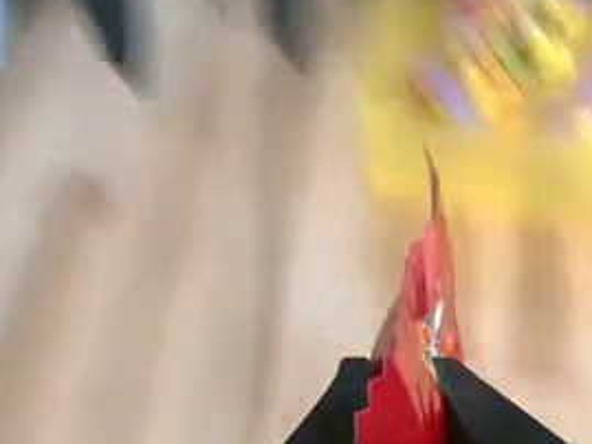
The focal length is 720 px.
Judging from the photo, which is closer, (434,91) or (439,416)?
(439,416)

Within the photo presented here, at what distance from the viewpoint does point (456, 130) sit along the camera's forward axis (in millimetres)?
311

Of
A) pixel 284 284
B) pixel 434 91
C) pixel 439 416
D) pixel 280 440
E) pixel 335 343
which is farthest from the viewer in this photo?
pixel 434 91

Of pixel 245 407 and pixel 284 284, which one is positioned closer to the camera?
pixel 245 407

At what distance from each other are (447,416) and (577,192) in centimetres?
27.1

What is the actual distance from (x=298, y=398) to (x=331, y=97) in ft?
0.596

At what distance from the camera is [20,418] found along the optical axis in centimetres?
29.4

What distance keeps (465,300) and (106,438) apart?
165 mm

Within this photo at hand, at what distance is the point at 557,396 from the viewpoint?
0.955 ft

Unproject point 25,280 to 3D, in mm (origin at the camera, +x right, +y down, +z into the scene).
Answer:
(-123, 27, 336)

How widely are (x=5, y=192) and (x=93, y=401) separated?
0.422ft

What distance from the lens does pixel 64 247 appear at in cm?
34.7

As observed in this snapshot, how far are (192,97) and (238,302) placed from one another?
137 millimetres

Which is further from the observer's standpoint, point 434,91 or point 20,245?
point 434,91

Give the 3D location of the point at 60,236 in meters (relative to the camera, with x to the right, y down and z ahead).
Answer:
(-0.112, 0.007, 0.352)

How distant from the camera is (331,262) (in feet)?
1.105

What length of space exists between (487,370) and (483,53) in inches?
6.80

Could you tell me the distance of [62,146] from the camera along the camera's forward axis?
0.388 meters

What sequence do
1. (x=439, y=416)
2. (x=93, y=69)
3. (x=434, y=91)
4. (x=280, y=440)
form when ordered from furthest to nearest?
(x=93, y=69) > (x=434, y=91) > (x=280, y=440) > (x=439, y=416)

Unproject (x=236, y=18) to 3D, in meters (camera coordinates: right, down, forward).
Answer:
(-0.035, -0.123, 0.451)

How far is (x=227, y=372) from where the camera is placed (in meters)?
0.304

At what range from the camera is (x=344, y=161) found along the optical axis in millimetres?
376

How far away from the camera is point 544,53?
37.1 centimetres
